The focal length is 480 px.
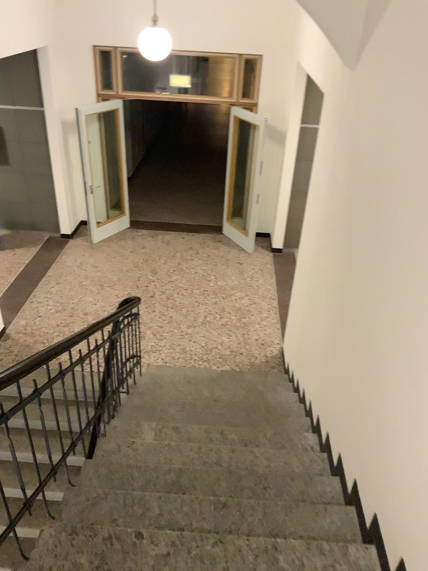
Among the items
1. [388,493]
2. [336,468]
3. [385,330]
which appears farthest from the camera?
[336,468]

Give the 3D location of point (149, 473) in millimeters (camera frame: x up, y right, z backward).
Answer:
(-1143, -377, -2811)

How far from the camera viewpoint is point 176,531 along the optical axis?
224cm

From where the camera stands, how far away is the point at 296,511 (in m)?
2.44

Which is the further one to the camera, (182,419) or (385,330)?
(182,419)

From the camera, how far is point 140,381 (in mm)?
4566

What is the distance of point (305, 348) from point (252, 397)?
67cm

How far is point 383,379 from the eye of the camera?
2.22 metres

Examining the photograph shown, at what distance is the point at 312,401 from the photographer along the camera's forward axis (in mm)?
3715

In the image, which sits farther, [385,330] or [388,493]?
[385,330]

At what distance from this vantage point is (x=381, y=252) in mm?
2385

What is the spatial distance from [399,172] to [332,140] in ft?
5.20

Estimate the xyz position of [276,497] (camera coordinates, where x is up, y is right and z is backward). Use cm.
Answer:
(-118, 34, -258)

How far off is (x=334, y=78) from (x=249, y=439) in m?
2.74

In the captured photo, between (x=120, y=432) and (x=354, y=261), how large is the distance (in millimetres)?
2013

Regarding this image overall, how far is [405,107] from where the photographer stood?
7.04 feet

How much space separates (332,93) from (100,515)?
328cm

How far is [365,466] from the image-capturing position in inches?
94.0

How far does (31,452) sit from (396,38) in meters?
2.72

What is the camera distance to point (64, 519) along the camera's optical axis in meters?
2.32

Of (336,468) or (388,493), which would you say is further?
(336,468)

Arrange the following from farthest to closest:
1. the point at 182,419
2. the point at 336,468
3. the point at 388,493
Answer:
1. the point at 182,419
2. the point at 336,468
3. the point at 388,493

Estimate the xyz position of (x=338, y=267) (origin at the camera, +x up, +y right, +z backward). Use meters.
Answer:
(0.08, 0.85, -3.20)
